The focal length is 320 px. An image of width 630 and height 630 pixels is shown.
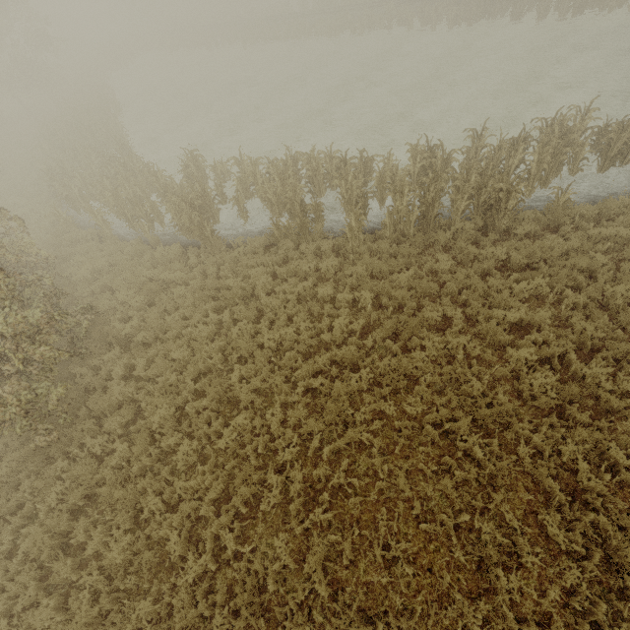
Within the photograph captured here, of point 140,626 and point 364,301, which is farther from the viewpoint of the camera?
point 364,301

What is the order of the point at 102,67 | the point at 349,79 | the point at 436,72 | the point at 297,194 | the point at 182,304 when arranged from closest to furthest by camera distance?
the point at 182,304, the point at 297,194, the point at 436,72, the point at 349,79, the point at 102,67

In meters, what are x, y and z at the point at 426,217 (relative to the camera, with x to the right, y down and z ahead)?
(3.53, -3.10, 9.96)

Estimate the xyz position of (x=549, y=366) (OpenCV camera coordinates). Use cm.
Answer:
(526, 116, 706)

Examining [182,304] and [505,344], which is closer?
[505,344]

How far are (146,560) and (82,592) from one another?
1058 millimetres

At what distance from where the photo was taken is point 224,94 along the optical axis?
25641 millimetres

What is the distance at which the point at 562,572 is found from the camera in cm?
512

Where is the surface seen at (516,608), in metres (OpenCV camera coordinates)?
(3.18, 4.64, 4.98)

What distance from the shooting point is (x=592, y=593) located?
4.93 m

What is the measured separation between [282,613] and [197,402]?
455 centimetres

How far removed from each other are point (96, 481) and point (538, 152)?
594 inches

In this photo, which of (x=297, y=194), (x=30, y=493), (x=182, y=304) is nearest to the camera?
(x=30, y=493)

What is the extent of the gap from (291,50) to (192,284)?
30833 millimetres

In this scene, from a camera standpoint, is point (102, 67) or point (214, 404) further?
point (102, 67)

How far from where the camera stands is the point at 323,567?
573 centimetres

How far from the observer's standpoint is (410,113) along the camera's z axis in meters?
17.4

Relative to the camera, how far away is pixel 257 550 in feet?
19.9

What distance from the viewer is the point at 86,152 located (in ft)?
56.1

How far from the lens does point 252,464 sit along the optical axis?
22.1 ft

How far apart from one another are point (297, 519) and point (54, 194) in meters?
20.5

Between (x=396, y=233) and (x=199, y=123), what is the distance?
20.0 metres

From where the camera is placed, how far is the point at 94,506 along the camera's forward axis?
659cm
